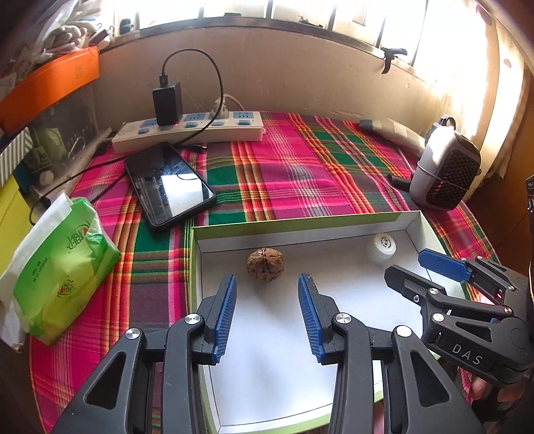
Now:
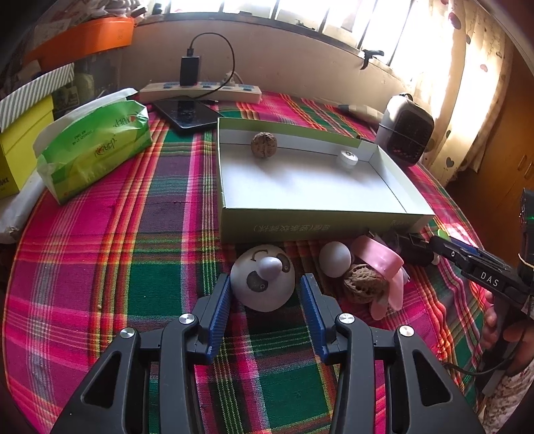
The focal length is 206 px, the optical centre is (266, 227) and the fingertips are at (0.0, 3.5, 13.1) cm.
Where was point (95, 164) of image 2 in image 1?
[65, 307]
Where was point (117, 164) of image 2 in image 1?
[87, 301]
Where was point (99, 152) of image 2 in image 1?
[62, 292]
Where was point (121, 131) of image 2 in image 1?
[75, 264]
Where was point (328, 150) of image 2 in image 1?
[357, 233]
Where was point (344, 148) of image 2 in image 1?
[378, 228]
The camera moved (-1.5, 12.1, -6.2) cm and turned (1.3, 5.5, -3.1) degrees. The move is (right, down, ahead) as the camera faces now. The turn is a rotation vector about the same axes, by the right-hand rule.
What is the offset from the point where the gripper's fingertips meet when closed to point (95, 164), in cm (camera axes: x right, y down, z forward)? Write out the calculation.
Same point in image 1: (65, 307)
Lens distortion: too large to triangulate
Depth ≈ 14.1 cm
Right of the camera ≈ -16.5 cm
Down from the camera ≈ -6.0 cm
From the fingertips = (right, down, depth) - fingertips = (-16.5, -6.0, 14.1) - (0.0, 3.5, 13.1) = (-16.5, -9.5, 1.0) cm
Between the fingers? no
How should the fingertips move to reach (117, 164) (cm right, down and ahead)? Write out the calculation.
Same point in image 1: (87, 301)
Lens distortion: too large to triangulate
Depth ≈ 16.2 cm
Right of the camera ≈ -15.2 cm
Down from the camera ≈ -6.4 cm
From the fingertips = (right, down, depth) - fingertips = (-15.2, -6.4, 16.2) - (0.0, 3.5, 13.1) = (-15.2, -9.9, 3.1) cm
Between the fingers? no
